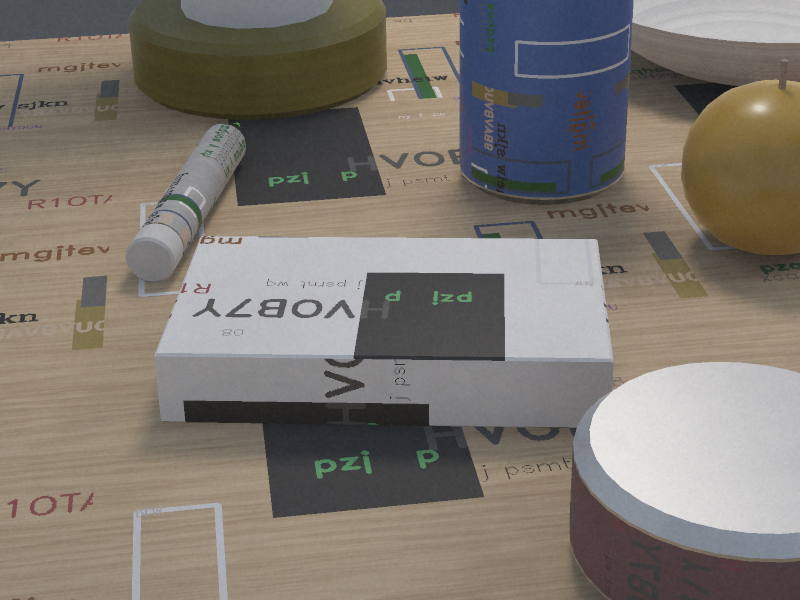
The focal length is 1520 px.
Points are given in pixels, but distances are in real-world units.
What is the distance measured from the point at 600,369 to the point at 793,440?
7.3 cm

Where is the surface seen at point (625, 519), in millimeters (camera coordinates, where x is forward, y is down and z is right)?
(359, 52, 53)

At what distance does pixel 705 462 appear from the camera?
1.221ft

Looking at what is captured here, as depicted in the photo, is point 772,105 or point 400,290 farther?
point 772,105

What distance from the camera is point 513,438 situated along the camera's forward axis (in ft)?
1.463

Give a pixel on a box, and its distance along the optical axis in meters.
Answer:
(387, 332), 0.454 meters

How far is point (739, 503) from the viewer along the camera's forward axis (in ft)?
1.171

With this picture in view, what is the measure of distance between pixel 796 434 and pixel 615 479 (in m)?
0.051

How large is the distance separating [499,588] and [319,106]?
336 mm

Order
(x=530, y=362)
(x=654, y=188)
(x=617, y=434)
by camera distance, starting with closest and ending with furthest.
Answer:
(x=617, y=434) < (x=530, y=362) < (x=654, y=188)

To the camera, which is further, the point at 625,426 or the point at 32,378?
the point at 32,378

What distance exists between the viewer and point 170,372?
44.8cm

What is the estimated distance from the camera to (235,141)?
0.614 m

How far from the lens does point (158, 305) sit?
0.522 metres

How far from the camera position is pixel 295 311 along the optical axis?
466mm

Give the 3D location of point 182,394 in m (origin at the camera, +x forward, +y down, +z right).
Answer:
(0.451, 0.028, -0.065)

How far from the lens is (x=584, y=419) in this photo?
395 millimetres

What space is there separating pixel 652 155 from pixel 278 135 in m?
0.160
